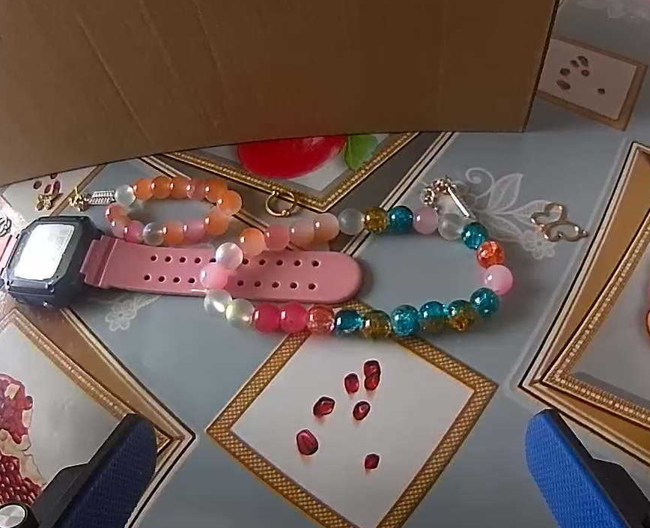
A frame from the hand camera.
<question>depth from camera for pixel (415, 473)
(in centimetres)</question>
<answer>11.7 cm.</answer>
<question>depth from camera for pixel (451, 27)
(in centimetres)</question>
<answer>12.7 cm.</answer>
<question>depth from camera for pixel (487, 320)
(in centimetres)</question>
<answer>13.8 cm.</answer>
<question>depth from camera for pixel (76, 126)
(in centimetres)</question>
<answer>17.2 cm.</answer>
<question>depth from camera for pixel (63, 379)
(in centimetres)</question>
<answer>14.6 cm.</answer>
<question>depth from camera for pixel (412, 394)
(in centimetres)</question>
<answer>12.9 cm.</answer>
